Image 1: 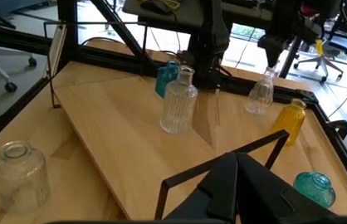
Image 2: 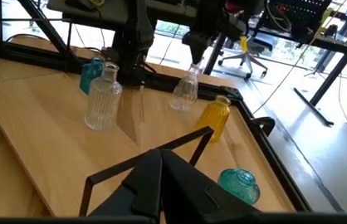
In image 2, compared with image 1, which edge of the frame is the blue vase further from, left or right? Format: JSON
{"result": "right"}
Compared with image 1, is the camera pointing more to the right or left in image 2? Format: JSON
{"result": "right"}
